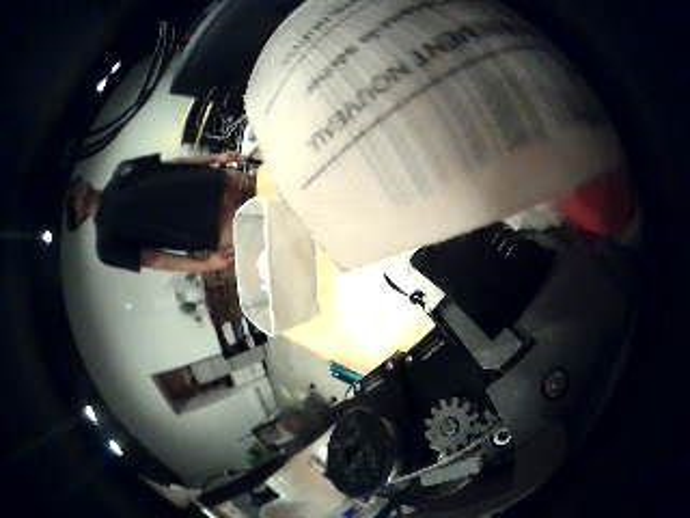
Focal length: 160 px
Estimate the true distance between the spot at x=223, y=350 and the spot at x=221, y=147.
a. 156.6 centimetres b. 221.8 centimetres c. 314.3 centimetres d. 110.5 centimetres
c

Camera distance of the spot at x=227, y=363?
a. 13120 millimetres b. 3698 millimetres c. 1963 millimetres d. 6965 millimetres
c

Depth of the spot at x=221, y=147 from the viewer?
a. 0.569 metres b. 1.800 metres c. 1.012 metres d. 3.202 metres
b

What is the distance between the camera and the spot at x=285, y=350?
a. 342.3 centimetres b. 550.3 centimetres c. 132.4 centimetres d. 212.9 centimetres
d

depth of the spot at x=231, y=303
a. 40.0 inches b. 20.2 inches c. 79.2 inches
c

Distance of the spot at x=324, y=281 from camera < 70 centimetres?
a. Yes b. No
a

